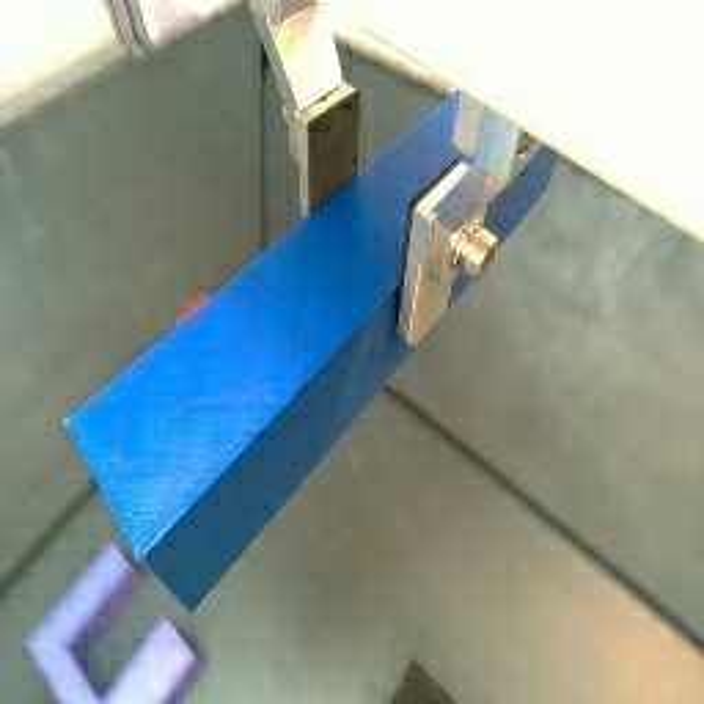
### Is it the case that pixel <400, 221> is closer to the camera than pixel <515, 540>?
Yep

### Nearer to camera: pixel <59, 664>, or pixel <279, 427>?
pixel <279, 427>

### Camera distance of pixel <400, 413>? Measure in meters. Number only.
0.411

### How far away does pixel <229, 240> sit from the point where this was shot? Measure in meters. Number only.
0.460

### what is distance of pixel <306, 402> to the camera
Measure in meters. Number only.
0.129

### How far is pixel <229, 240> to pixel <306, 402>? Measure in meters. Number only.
0.363

